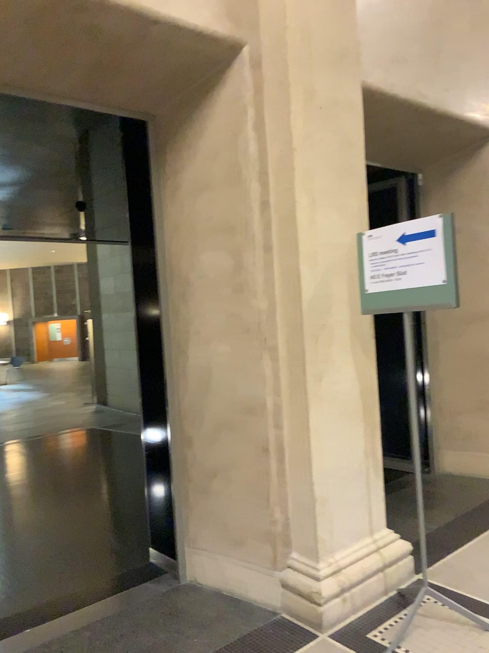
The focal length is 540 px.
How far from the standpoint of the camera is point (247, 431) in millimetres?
2701

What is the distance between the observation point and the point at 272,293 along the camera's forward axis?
263 cm

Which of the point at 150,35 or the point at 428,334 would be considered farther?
the point at 428,334

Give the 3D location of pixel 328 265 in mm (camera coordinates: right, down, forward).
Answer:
(406, -290, 2658)

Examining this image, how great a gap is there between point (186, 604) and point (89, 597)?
55 centimetres

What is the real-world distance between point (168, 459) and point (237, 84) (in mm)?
2012

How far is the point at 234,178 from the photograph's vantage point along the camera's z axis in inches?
105

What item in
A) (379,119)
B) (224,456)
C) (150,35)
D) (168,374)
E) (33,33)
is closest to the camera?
(33,33)

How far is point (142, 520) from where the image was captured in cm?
358

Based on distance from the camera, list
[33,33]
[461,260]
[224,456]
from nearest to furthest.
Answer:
[33,33]
[224,456]
[461,260]

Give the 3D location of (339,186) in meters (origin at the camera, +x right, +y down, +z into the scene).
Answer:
(0.47, -0.69, 2.72)

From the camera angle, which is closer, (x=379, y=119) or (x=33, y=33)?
(x=33, y=33)

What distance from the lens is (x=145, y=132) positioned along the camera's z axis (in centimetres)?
298

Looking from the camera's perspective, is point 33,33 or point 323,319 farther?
point 323,319

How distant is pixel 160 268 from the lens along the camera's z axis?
2.99 metres

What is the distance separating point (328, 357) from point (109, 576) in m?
1.77

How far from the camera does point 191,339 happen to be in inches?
114

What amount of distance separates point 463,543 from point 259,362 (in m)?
1.74

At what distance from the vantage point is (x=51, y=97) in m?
2.59

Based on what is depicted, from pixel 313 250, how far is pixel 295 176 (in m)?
0.35

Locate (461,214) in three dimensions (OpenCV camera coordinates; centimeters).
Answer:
(176, -90, 443)

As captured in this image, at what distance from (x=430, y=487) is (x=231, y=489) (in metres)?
2.18

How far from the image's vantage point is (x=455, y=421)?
450 centimetres
